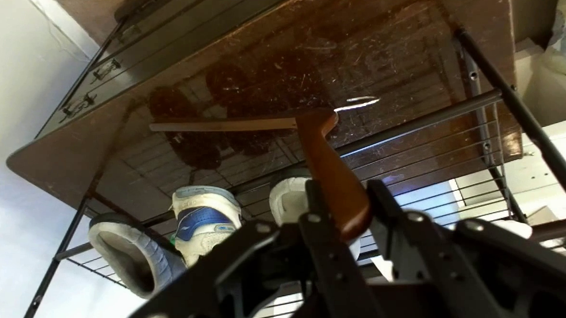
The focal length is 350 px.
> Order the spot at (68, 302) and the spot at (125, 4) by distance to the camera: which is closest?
the spot at (68, 302)
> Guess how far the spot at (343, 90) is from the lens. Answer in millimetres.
579 millimetres
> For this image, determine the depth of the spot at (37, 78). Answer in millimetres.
1134 millimetres
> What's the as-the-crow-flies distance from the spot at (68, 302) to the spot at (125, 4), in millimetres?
967 millimetres
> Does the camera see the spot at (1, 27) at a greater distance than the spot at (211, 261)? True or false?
true
